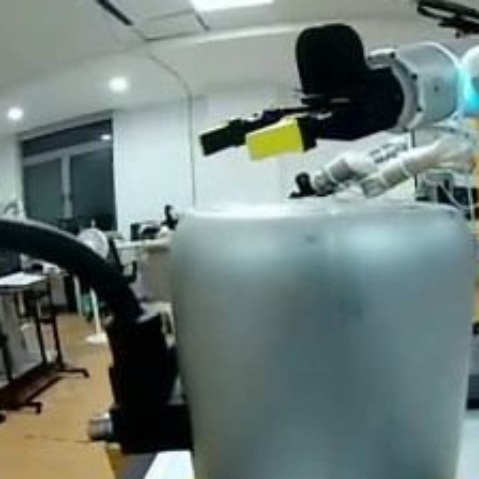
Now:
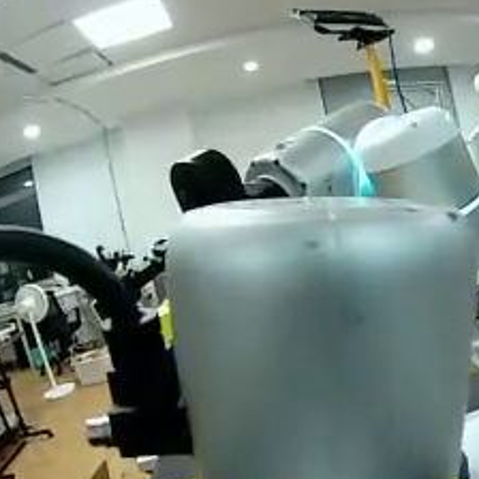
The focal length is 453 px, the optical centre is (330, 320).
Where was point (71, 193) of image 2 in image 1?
[147, 152]
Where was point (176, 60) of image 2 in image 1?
[271, 36]
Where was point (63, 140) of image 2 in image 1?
[148, 98]
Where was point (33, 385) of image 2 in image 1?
[77, 328]
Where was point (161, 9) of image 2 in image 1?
out of view
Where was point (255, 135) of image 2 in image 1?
hidden
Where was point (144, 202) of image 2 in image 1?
[217, 173]
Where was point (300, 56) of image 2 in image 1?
hidden
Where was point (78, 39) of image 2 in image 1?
out of view
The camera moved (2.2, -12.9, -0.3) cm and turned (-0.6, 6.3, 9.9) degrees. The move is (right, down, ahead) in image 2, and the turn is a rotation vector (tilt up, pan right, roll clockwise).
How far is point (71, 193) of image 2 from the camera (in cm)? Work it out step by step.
Same point in image 1: (147, 152)
Lens distortion: too large to triangulate
Depth ≈ 460.0 cm
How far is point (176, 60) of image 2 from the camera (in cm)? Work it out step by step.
Same point in image 1: (271, 36)
Lens distortion: too large to triangulate
Depth ≈ 325.0 cm
